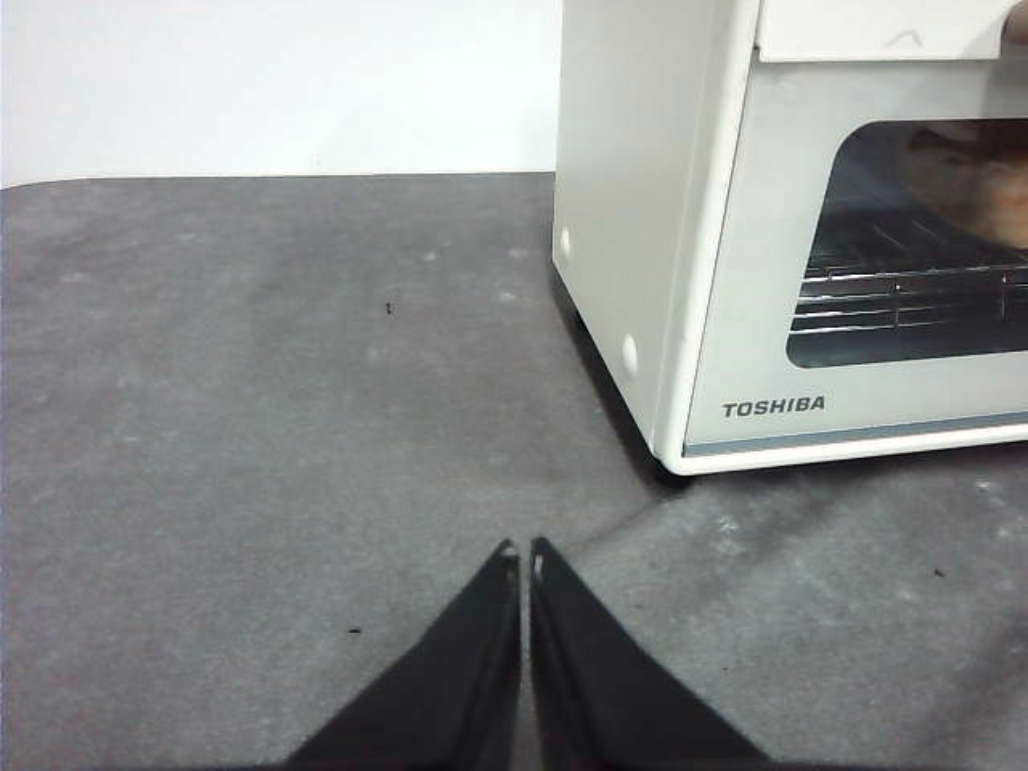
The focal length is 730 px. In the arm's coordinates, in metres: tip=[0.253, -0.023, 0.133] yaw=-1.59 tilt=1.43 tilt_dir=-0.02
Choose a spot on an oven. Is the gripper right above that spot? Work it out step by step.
Oven: pixel (755, 243)
Where the gripper would land: below the image
Error right in the image ~ 0.075 m
Error up in the image ~ 0.126 m
Image right, in the arm's axes = (cos(yaw), sin(yaw)) = (cos(-1.59), sin(-1.59)) = (-0.019, -1.000)
Image up, in the arm's axes = (-sin(yaw), cos(yaw)) = (1.000, -0.019)
Move = error right * image right + error up * image up = 0.075 * (-0.019, -1.000) + 0.126 * (1.000, -0.019) = (0.125, -0.077) m
New position = tip + move = (0.253, -0.023) + (0.125, -0.077) = (0.378, -0.100) m
Distance to move = sqrt(0.125**2 + (-0.077)**2) = 0.147 m
Lined up (within 0.02 m)? 0.147 >= 0.02, so no
